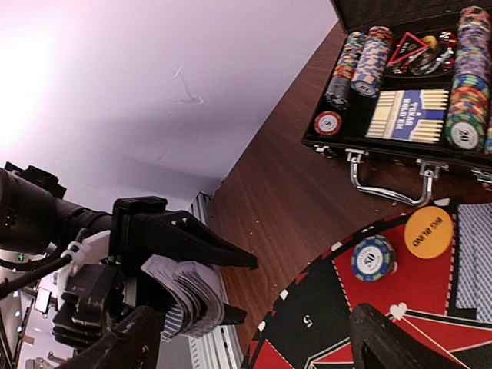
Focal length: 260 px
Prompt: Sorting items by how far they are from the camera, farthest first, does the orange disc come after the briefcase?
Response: yes

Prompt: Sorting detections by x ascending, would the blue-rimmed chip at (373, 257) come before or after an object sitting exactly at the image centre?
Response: after

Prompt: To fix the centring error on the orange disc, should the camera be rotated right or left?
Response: right

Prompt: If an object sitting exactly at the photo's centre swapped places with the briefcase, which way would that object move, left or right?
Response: right

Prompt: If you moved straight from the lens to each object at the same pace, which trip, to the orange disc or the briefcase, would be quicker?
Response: the orange disc

